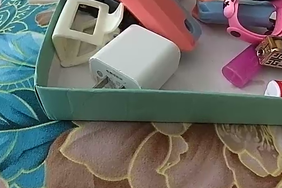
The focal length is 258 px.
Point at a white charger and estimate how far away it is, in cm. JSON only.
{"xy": [134, 63], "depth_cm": 14.5}
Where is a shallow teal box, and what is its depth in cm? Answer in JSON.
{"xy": [214, 111], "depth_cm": 14.4}
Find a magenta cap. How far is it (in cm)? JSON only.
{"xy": [241, 67], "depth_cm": 16.9}
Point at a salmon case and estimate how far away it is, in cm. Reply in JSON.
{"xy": [155, 6], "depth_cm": 15.5}
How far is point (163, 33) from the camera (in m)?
0.161
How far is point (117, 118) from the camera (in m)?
0.152
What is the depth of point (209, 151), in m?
0.145
